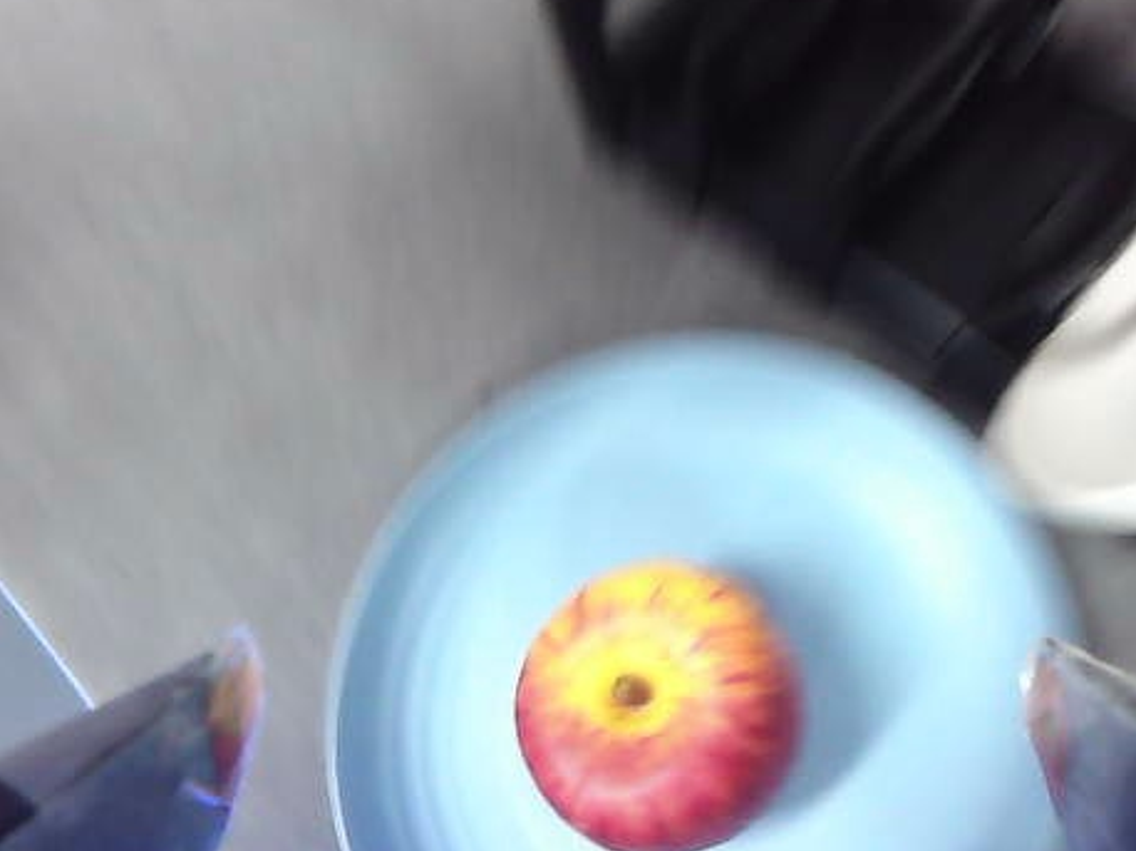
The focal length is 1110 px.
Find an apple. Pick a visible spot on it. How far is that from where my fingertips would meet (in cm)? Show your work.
Where the fingertips would meet: at (648, 671), depth: about 13.4 cm
Apple: at (656, 700), depth: about 24.6 cm
Ahead = object depth - fingertip depth = 24.6 - 13.4 = 11.2 cm
Right of the fingertips: about 0.2 cm
Down from the fingertips: about 2.8 cm
Straight-line distance = sqrt(ahead^2 + right^2 + down^2) = sqrt(11.2^2 + 0.2^2 + 2.8^2) = 11.5 cm
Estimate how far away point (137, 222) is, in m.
0.416
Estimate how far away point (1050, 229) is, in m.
0.339
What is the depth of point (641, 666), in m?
0.250
